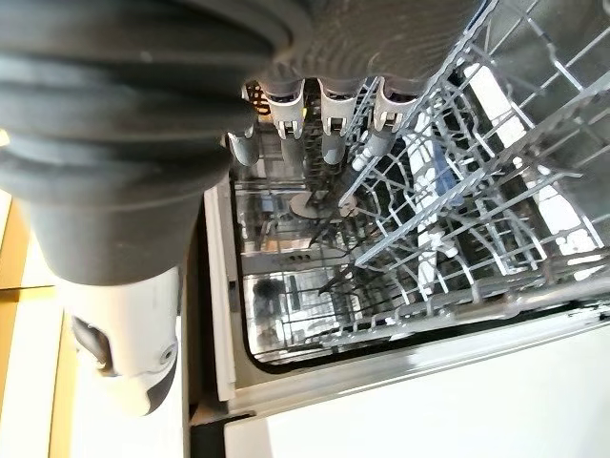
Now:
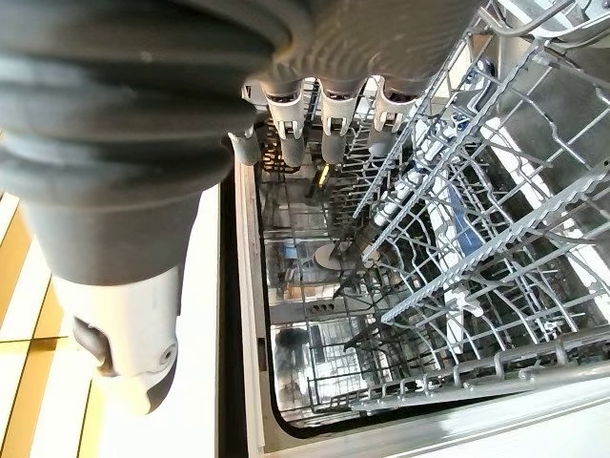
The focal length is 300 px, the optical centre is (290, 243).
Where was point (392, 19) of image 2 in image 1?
on the gripper
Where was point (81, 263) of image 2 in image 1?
on the gripper
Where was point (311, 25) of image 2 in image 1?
on the gripper
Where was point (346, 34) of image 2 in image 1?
on the gripper
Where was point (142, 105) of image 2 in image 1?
on the gripper
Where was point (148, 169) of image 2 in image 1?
on the gripper
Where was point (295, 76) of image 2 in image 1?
on the gripper
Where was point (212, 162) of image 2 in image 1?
on the gripper
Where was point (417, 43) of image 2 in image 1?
on the gripper
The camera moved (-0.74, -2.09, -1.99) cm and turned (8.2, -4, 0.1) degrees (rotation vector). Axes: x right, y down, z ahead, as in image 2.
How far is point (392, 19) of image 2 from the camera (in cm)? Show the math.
Same point in image 1: it moves with the camera, so can't triangulate
Depth by eye ≈ 6.5 cm
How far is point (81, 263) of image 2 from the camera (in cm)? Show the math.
Same point in image 1: it moves with the camera, so can't triangulate
Depth by eye ≈ 5.8 cm
